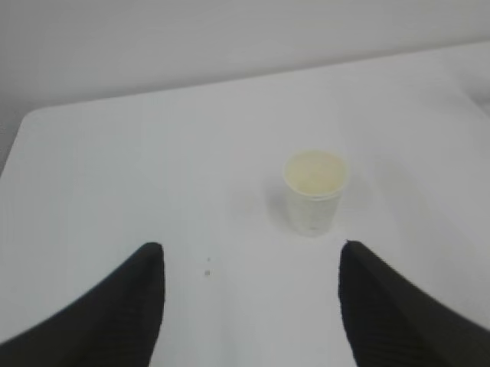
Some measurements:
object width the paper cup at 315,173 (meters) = 0.06
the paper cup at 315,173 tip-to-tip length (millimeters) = 97
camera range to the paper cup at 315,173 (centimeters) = 46
